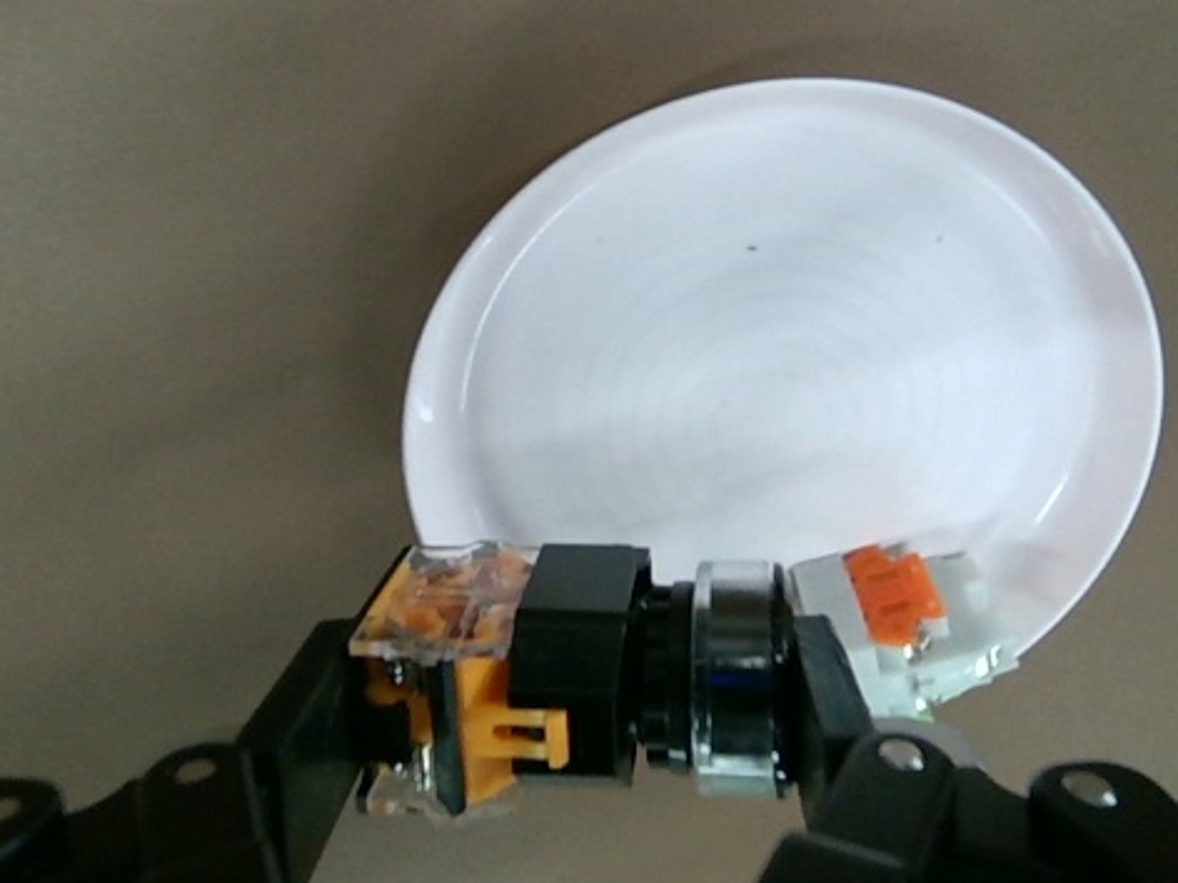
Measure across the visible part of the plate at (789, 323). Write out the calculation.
Actual span ≈ 17.5 cm
Opposite edges: (453, 277), (1161, 404)
Apparent span = √((1161 - 453)² + (404 - 277)²) = 719 px
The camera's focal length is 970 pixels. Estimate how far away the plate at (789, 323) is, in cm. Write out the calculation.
Depth = focal length · actual span / apparent span = 970 · 17.5 / 719 = 23.6 cm
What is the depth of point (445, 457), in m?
0.241
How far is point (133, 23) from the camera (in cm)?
20.9
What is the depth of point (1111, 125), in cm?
22.8
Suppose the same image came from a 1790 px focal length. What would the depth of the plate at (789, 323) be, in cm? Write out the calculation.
Depth = focal length · actual span / apparent span = 1790 · 17.5 / 719 = 43.6 cm
